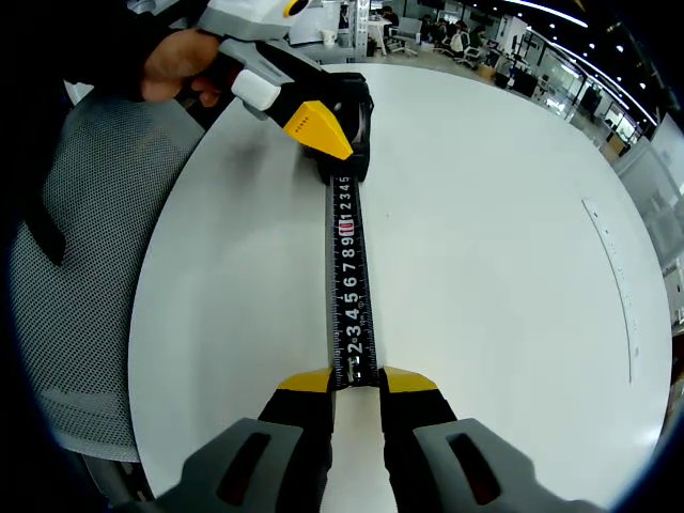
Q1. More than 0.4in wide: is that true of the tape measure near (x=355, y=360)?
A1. yes

